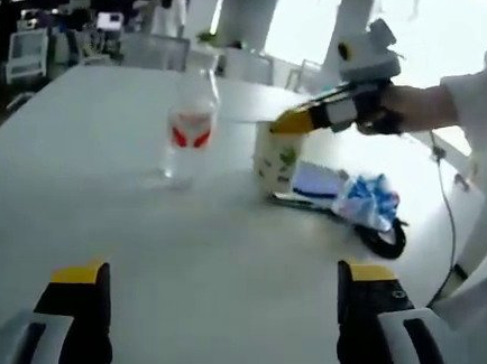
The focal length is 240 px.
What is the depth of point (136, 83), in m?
0.748
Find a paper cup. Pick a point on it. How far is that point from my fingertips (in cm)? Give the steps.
Where the fingertips would meet: at (211, 254), depth ~ 12.4 cm
Paper cup: at (277, 151), depth ~ 26.6 cm
Forward = object depth - fingertip depth = 26.6 - 12.4 = 14.2 cm
Right of the fingertips ~ 7.2 cm
Down from the fingertips ~ -6.3 cm
Straight-line distance = sqrt(forward**2 + right**2 + down**2) = sqrt(14.2**2 + 7.2**2 + (-6.3)**2) = 17.1 cm
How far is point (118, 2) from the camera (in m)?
2.471
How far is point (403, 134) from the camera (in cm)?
129.6
